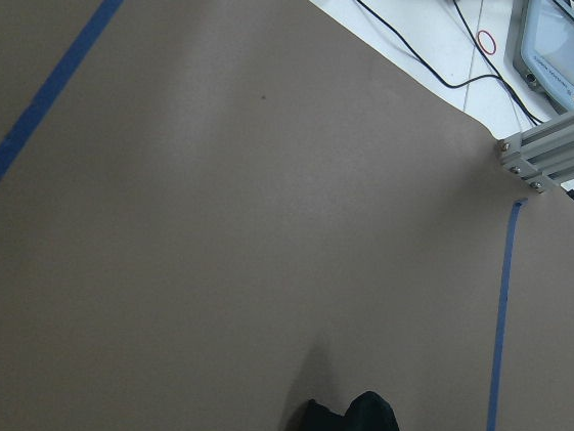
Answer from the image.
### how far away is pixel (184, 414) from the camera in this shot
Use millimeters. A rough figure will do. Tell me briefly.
Roughly 275 millimetres from the viewpoint.

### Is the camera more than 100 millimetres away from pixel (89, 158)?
Yep

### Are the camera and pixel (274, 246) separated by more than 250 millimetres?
Yep

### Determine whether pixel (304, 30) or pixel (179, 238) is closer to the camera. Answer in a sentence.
Pixel (179, 238) is in front.

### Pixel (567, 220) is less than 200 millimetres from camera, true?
Nope

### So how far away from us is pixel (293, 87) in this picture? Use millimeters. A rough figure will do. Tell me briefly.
Maybe 379 millimetres.

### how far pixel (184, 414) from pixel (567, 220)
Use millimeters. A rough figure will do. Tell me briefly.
About 451 millimetres, straight-line.

